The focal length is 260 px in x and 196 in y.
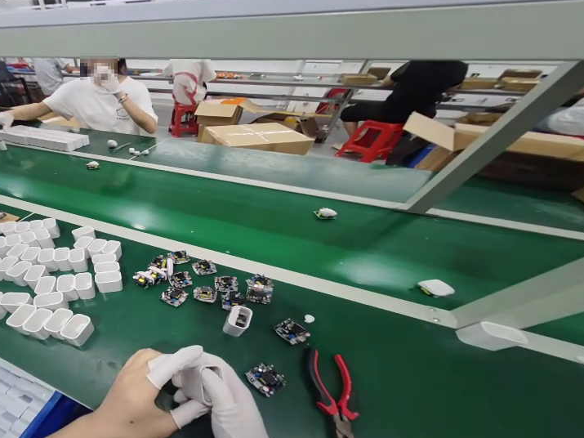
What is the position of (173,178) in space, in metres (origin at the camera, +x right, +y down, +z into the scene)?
(-0.371, -0.198, 0.870)

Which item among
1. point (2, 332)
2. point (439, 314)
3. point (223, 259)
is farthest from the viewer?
point (439, 314)

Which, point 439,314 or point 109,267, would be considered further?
point 439,314

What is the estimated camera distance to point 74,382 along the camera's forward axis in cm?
23.0

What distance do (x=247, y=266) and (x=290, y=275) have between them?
79mm

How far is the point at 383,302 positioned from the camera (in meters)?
0.571

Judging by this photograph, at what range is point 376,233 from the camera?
81.6cm

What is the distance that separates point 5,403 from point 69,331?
0.550m

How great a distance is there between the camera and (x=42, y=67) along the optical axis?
222.1 centimetres

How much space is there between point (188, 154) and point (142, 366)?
981 mm

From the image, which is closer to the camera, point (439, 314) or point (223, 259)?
point (223, 259)

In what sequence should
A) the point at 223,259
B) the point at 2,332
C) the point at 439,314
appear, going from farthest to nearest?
the point at 439,314 → the point at 223,259 → the point at 2,332

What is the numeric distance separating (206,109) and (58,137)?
6.799 ft

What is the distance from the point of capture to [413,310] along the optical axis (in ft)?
1.901

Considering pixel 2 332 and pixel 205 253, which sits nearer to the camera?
pixel 2 332

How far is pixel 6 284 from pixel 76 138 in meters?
0.887

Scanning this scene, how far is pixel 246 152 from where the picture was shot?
114.3 cm

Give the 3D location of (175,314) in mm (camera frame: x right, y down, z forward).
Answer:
(-162, 201, 377)

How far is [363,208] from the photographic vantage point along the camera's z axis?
923 millimetres

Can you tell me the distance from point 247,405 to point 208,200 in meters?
0.670

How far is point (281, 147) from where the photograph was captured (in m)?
1.594

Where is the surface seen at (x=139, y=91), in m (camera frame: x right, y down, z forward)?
(-0.590, -0.733, 1.030)

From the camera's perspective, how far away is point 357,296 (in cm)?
56.2
